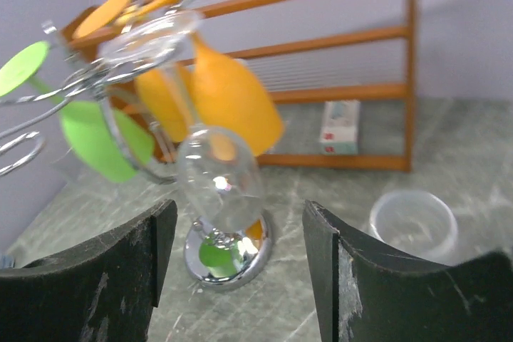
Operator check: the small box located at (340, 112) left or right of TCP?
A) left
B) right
B)
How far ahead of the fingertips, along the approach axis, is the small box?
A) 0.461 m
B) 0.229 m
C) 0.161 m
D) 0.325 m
D)
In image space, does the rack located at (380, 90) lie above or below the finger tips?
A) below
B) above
B)
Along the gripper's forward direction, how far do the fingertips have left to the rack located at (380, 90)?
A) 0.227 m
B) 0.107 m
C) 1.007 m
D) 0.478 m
A)
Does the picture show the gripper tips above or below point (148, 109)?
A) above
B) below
B)
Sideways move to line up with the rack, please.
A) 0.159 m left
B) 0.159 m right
B)
